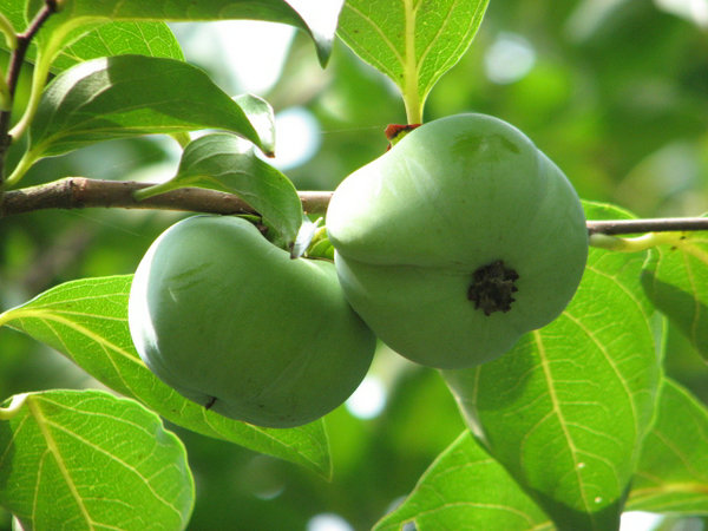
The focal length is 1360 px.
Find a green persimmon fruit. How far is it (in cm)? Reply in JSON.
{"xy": [457, 240], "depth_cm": 29.0}
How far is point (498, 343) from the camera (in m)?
0.31
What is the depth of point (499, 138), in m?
0.30
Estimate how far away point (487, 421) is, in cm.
39.2
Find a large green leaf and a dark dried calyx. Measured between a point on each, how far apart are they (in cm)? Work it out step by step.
Large green leaf: pixel (132, 105), depth ~ 31.4 cm
Dark dried calyx: pixel (493, 287), depth ~ 29.5 cm
Gap in the image plane ~ 9.2 cm
Depth gap = 31.4 - 29.5 = 1.9 cm
Straight-line distance = sqrt(gap in the image plane**2 + depth gap**2) = sqrt(9.2**2 + 1.9**2) = 9.4 cm
